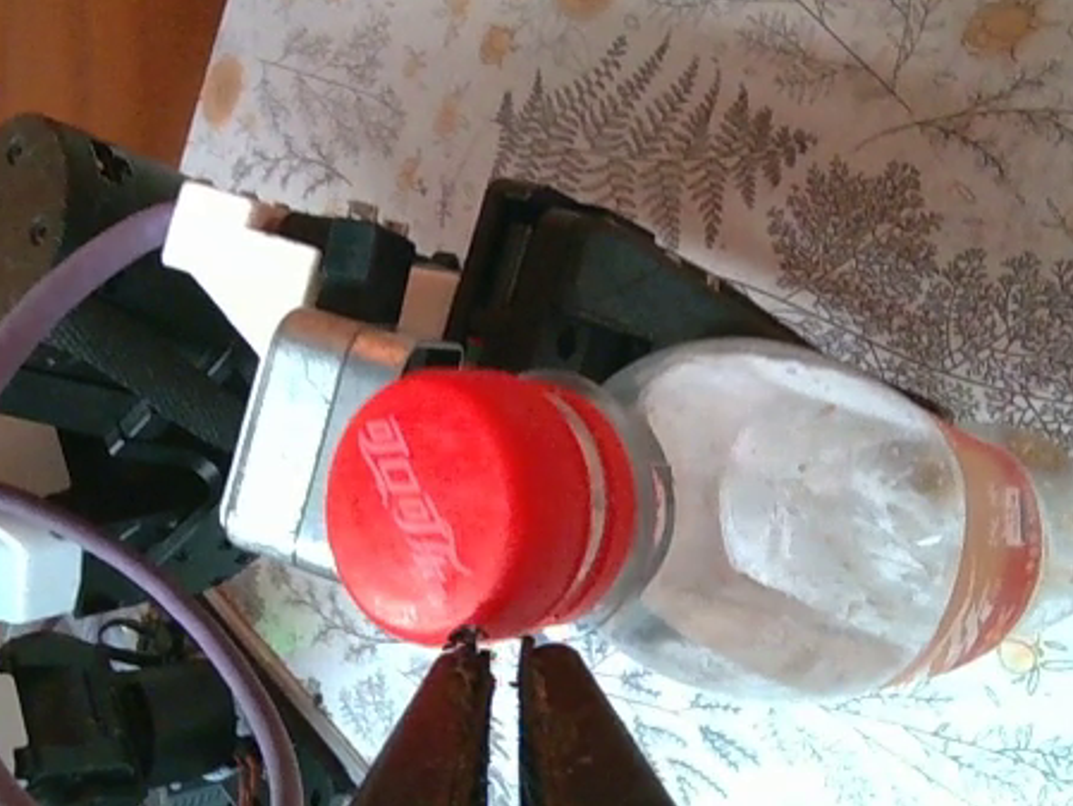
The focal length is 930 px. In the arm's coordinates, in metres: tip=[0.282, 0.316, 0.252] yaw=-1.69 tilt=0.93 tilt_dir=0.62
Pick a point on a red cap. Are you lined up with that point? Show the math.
Red cap: pixel (476, 484)
Going straight down, the gripper lands at: (779, 634)
Offset right in the image ≈ 0.002 m
Offset up in the image ≈ 0.021 m
Image right, in the arm's axes = (cos(yaw), sin(yaw)) = (cos(-1.69), sin(-1.69)) = (-0.119, -0.993)
Image up, in the arm's axes = (-sin(yaw), cos(yaw)) = (0.993, -0.119)
Move = offset right · image right + offset up · image up = 0.002 · (-0.119, -0.993) + 0.021 · (0.993, -0.119) = (0.021, -0.004) m
New position = tip + move = (0.282, 0.316) + (0.021, -0.004) = (0.303, 0.312) m
Distance to move = √(0.021² + (-0.004)²) = 0.021 m
Lined up (within 0.02 m)? 0.021 ≥ 0.02, so no
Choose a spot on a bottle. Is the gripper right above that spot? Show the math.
Bottle: pixel (770, 527)
Going straight down, the gripper lands at: (779, 634)
Offset right in the image ≈ 0.000 m
Offset up in the image ≈ 0.016 m
Image right, in the arm's axes = (cos(yaw), sin(yaw)) = (cos(-1.69), sin(-1.69)) = (-0.119, -0.993)
Image up, in the arm's axes = (-sin(yaw), cos(yaw)) = (0.993, -0.119)
Move = offset right · image right + offset up · image up = 0.000 · (-0.119, -0.993) + 0.016 · (0.993, -0.119) = (0.016, -0.002) m
New position = tip + move = (0.282, 0.316) + (0.016, -0.002) = (0.298, 0.314) m
Distance to move = √(0.016² + (-0.002)²) = 0.016 m
Lined up (within 0.02 m)? 0.016 < 0.02, so yes
